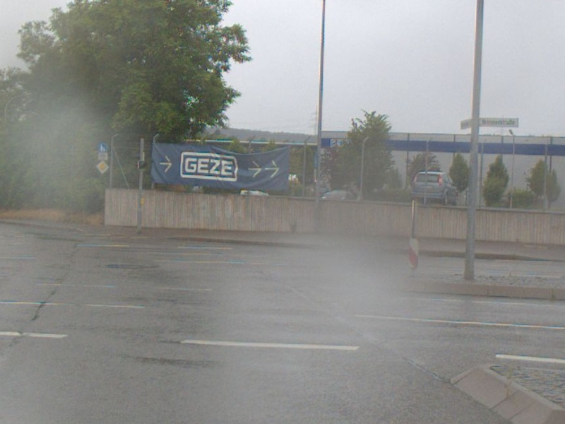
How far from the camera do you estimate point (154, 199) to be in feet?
147

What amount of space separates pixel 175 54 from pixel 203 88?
231 centimetres

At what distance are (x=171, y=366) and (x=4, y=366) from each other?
4.75 feet

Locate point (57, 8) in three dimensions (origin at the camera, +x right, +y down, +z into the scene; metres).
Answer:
(-11.30, -9.73, 56.68)

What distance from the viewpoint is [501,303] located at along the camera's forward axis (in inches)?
659

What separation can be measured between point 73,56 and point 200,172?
10499 mm

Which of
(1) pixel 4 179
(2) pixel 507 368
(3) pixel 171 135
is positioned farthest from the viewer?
(1) pixel 4 179

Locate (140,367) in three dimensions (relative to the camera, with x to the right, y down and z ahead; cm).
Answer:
(-125, 129, 998)

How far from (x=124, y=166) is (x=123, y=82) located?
3.58 m

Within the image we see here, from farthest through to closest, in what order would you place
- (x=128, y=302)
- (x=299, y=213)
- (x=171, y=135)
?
(x=171, y=135), (x=299, y=213), (x=128, y=302)

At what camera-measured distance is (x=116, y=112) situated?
51.6m

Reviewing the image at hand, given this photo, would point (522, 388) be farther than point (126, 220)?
No

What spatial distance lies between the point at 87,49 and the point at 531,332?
1575 inches

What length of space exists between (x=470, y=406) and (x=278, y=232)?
107ft

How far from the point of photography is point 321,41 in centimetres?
3931

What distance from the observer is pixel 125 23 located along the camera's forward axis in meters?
46.1

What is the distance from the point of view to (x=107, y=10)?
1902 inches

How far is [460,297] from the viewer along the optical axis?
17.7 meters

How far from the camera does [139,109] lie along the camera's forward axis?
47752mm

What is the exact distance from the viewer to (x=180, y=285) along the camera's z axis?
1903cm

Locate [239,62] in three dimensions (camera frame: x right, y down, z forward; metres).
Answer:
(-1.90, -6.31, 50.47)

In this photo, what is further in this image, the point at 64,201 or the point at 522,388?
the point at 64,201

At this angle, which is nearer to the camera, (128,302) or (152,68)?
(128,302)
